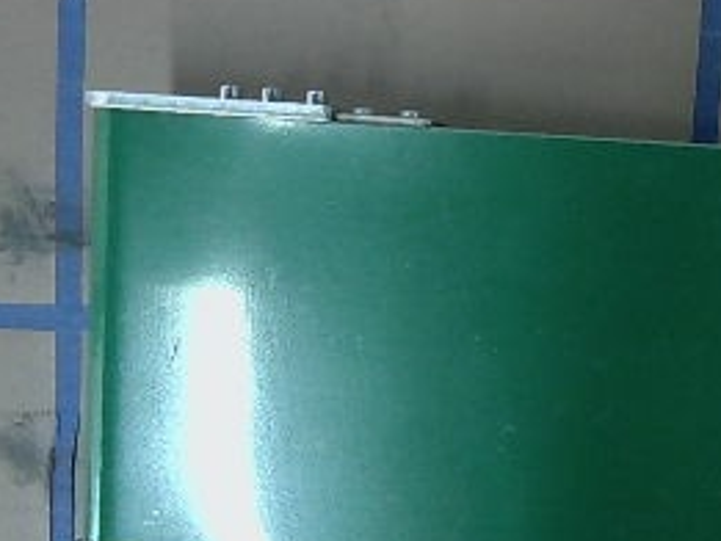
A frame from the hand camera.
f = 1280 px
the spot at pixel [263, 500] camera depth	438 millimeters.
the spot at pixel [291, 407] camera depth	436 millimeters.
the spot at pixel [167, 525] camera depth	442 millimeters.
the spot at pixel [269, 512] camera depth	438 millimeters.
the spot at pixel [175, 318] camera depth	438 millimeters.
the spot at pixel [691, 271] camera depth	417 millimeters.
